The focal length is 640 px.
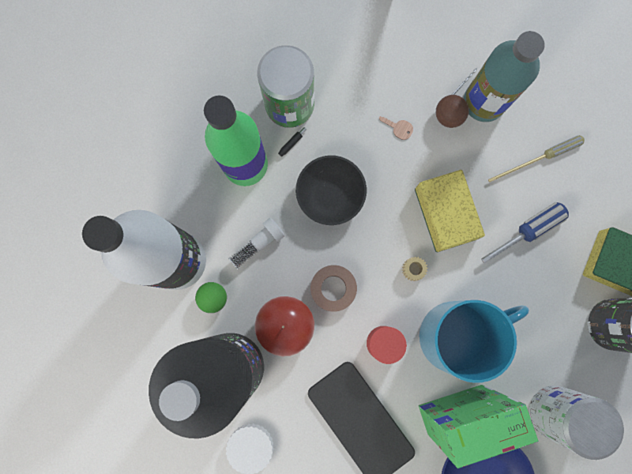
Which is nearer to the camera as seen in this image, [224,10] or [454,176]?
[454,176]

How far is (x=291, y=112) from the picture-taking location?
0.789 meters

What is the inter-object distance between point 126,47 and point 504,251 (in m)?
0.576

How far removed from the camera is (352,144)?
0.856 metres

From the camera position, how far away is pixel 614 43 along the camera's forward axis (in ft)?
2.860

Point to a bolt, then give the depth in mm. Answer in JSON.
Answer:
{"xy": [258, 242], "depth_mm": 816}

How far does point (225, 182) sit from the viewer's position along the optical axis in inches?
33.49

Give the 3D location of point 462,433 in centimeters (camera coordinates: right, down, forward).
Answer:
(14.6, 19.6, 64.2)

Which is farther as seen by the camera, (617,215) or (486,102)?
(617,215)

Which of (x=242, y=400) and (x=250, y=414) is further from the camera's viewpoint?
(x=250, y=414)

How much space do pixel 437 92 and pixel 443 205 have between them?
165 millimetres

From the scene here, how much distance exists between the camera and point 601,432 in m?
0.695

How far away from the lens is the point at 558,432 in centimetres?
71.6

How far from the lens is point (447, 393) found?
81.9 centimetres

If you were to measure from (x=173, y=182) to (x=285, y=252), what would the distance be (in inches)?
6.90

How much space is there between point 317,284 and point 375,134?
216mm

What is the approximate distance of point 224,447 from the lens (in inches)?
31.96

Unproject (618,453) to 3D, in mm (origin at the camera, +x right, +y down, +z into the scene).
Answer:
(382, 273, 811)
